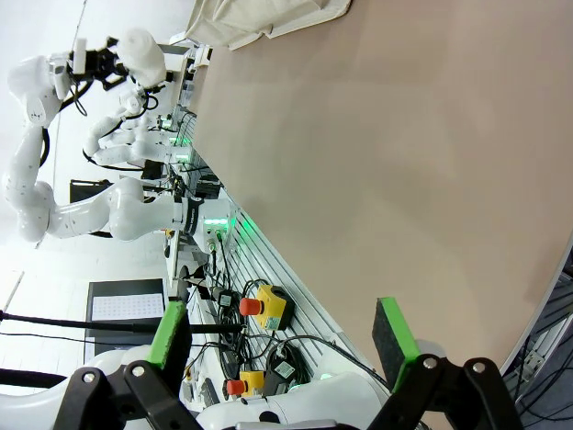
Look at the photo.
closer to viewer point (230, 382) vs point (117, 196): point (230, 382)
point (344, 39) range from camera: 35.2 cm
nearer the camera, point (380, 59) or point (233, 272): point (380, 59)
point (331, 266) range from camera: 33.6 cm
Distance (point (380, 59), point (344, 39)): 8.5 cm
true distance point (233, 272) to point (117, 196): 43.2 cm
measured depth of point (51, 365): 233.7 cm
